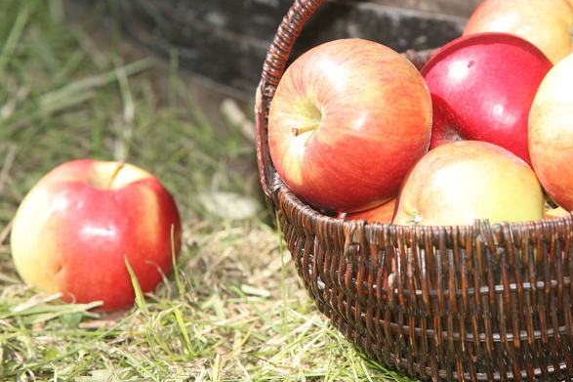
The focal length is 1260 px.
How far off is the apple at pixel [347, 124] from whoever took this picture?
By my estimate, the apple at pixel [347, 124] is 576 millimetres from the camera.
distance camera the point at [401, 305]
The camera sees the point at [401, 305] at a depth of 553 millimetres.
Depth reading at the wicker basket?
The wicker basket has a depth from the camera of 537 millimetres.
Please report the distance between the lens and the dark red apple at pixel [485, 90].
From the viewpoint of this photo, the dark red apple at pixel [485, 90] is 615 millimetres away.
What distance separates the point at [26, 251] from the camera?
The distance from the camera to the point at [26, 251] is 670 millimetres.
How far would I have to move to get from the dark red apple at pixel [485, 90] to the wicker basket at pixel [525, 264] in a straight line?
The estimated distance from the wicker basket at pixel [525, 264] to the dark red apple at pixel [485, 90] is 109 millimetres.
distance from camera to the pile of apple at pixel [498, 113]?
The distance between the camera and the pile of apple at pixel [498, 113] comes out to 611 millimetres.
